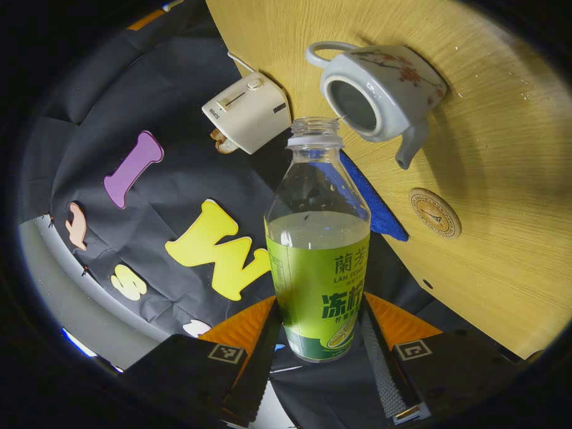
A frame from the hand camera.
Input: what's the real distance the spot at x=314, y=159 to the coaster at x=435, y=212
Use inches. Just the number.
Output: 9.4
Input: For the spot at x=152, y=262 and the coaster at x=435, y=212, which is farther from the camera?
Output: spot at x=152, y=262
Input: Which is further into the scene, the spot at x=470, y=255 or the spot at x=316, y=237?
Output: spot at x=470, y=255
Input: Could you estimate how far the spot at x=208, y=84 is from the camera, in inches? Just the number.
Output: 18.7
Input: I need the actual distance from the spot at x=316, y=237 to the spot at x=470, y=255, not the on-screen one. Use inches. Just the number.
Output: 11.7
